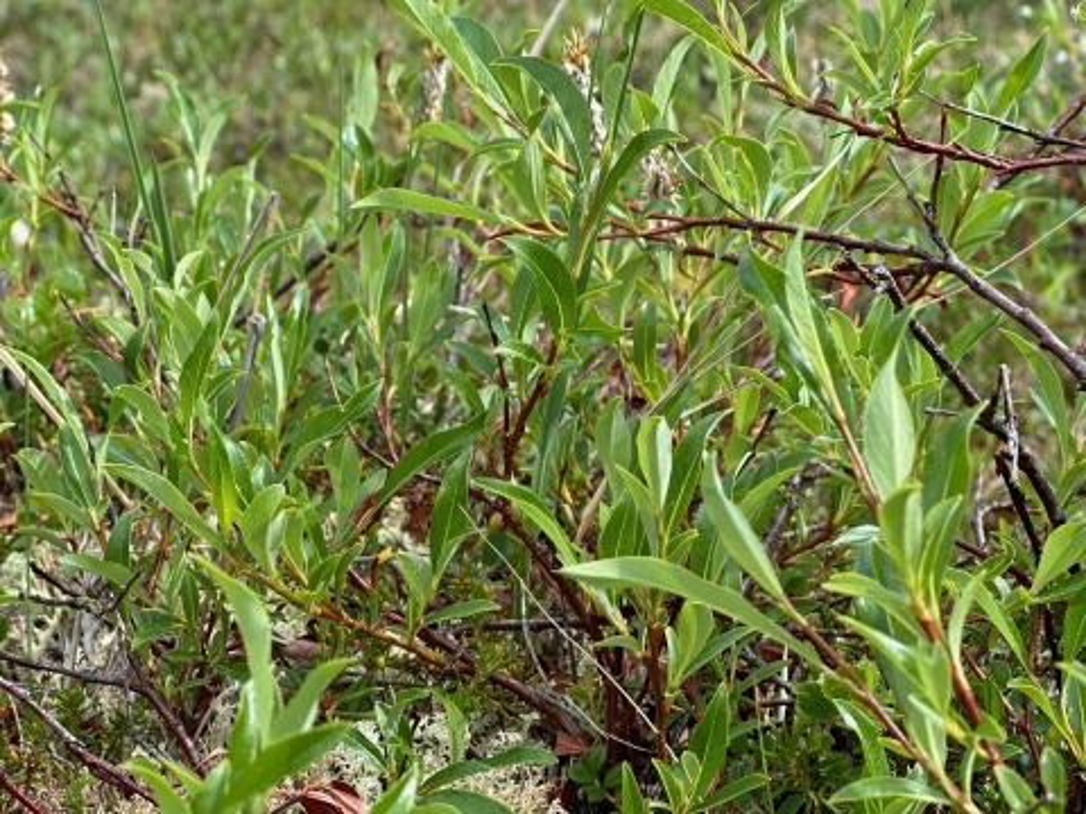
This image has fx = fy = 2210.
How much is the width of the dry stick seen at x=969, y=394? 0.004 metres
Edge to edge, how wide is the bud seen at x=435, y=82? 0.008 metres
How do the bud seen at x=435, y=82 and the green leaf seen at x=688, y=591 compare in size? Which is bigger? the green leaf
i need the depth for the bud seen at x=435, y=82 0.825 metres
